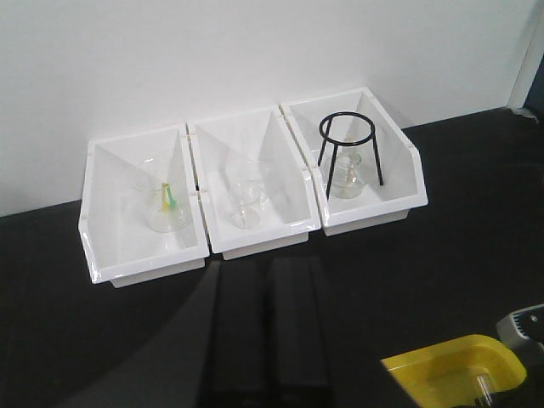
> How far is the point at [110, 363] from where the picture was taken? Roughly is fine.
It's 53 cm away.
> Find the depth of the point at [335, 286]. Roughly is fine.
Looks like 58 cm.
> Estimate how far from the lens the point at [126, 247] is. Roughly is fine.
Somewhere near 65 cm.
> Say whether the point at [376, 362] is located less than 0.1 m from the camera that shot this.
yes
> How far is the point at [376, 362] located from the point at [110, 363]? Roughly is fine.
Estimated: 54 cm.
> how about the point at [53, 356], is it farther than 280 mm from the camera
yes
